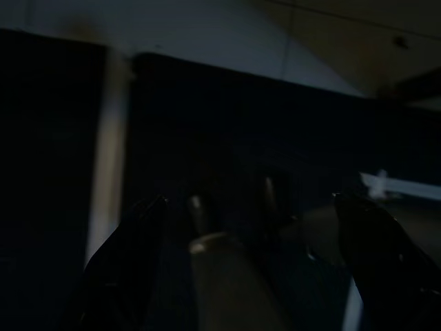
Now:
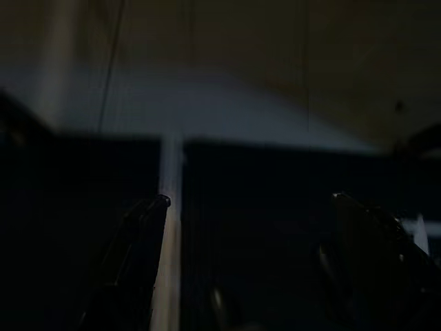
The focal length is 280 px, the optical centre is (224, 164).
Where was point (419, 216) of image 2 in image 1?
[382, 171]
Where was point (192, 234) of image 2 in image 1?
[136, 161]
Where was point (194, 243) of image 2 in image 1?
[138, 171]
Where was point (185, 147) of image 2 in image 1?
[137, 57]
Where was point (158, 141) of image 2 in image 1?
[104, 45]
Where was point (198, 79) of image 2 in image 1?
out of view
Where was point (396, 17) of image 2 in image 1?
out of view
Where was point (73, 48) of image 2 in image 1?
out of view
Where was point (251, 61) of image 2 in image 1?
out of view
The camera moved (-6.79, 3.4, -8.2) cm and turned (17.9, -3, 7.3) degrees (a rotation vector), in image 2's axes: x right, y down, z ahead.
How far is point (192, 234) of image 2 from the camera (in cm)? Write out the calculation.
In image 1: (136, 161)
Lens distortion: small
Corrected for the turn = (136, 161) rotated by (-17.9, 3, -7.3) degrees = (154, 261)
Parallax in x = 154 - 192 = -38 px
Pixels from centre = 154 - 224 = -70 px
Depth = (focal length × move right - pixels from centre × move ahead) / parallax = (280 × (-6.79) - (-70) × (-8.2)) / (-38) = (-1901.2 - 574) / (-38) = -2475.2 / (-38) = 65.1 cm
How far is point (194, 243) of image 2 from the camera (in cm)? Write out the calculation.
In image 1: (138, 171)
Lens distortion: small
Corrected for the turn = (138, 171) rotated by (-17.9, 3, -7.3) degrees = (156, 272)
Parallax in x = 156 - 194 = -38 px
Pixels from centre = 156 - 224 = -68 px
Depth = (focal length × move right - pixels from centre × move ahead) / parallax = (280 × (-6.79) - (-68) × (-8.2)) / (-38) = (-1901.2 - 557.6) / (-38) = -2458.8 / (-38) = 64.7 cm
